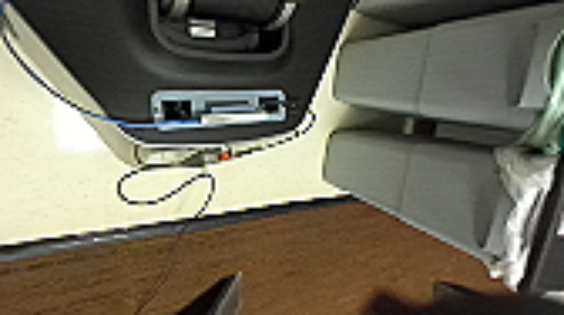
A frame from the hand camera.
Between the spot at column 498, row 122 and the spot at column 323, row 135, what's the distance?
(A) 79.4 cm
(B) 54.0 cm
B
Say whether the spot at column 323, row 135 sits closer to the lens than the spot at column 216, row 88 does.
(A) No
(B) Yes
A
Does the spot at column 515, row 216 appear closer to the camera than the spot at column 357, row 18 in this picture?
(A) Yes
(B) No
A
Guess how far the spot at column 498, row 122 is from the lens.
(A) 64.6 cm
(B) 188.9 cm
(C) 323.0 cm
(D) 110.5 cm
A
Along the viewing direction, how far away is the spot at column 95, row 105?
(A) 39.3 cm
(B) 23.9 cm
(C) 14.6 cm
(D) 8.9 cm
A
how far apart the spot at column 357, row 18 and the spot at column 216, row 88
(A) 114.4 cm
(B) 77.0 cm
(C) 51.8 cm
B
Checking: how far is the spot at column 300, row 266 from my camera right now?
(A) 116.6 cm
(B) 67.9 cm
A
